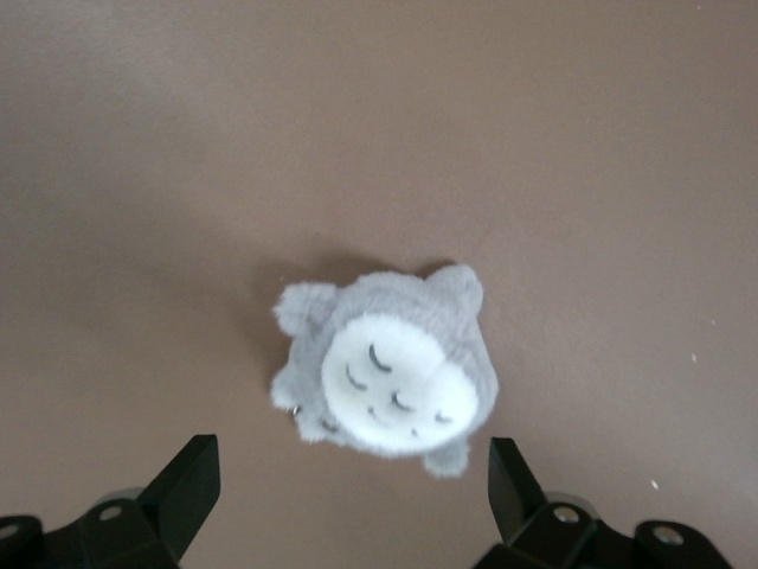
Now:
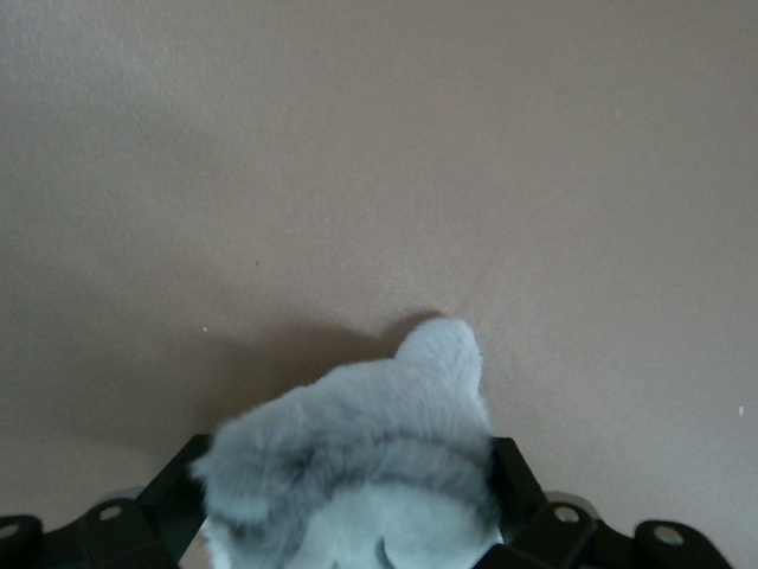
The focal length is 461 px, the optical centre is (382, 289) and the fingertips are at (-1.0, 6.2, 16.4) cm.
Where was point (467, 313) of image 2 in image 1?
[471, 264]
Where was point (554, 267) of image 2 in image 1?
[536, 240]
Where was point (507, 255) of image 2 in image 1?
[498, 230]
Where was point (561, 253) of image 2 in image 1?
[542, 229]
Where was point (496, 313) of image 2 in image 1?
[491, 270]
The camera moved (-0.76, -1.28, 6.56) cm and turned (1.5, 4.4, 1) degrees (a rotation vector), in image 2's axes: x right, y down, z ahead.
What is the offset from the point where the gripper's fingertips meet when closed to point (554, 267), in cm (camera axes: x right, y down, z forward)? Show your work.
In image 1: (536, 240)
Lens distortion: small
Without the rotation = (536, 240) rotated by (-1.5, -4.4, -1) degrees = (496, 251)
Parallax in x = 496 - 554 = -58 px
Pixels from centre = 496 - 382 = 114 px
Depth = (focal length · move right - pixels from centre · move ahead) / parallax = (461 · (-0.76) - 114 · 6.56) / (-58) = (-350.36 - 747.84) / (-58) = -1098.2 / (-58) = 18.9 cm
Right of the camera = (x - centre x) · depth / focal length = (554 - 382) · 18.9 / 461 = 7.1 cm
Down from the camera = (y - centre y) · depth / focal length = (267 - 289) · 18.9 / 461 = -0.9 cm
From the fingertips = (right, down, depth) - fingertips = (7.1, -0.9, 18.9) - (-1.0, 6.2, 16.4) = (8.1, -7.1, 2.5) cm
Between the fingers? no
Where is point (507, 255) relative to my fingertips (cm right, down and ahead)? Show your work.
In image 1: (498, 230)
Lens distortion: small
Without the rotation = (498, 230) rotated by (-1.5, -4.4, -1) degrees = (460, 241)
Parallax in x = 460 - 507 = -47 px
Pixels from centre = 460 - 382 = 78 px
Depth = (focal length · move right - pixels from centre · move ahead) / parallax = (461 · (-0.76) - 78 · 6.56) / (-47) = (-350.36 - 511.68) / (-47) = -862.04 / (-47) = 18.3 cm
Right of the camera = (x - centre x) · depth / focal length = (507 - 382) · 18.3 / 461 = 5.0 cm
Down from the camera = (y - centre y) · depth / focal length = (255 - 289) · 18.3 / 461 = -1.3 cm
From the fingertips = (right, down, depth) - fingertips = (5.0, -1.3, 18.3) - (-1.0, 6.2, 16.4) = (6.0, -7.5, 1.9) cm
Between the fingers? no
